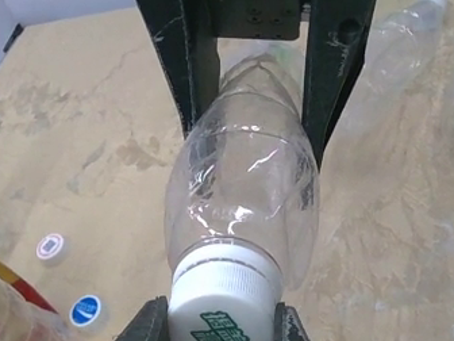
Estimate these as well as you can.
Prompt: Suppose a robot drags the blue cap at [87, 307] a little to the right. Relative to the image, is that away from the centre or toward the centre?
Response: Toward the centre.

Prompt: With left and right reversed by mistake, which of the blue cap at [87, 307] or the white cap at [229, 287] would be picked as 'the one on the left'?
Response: The white cap.

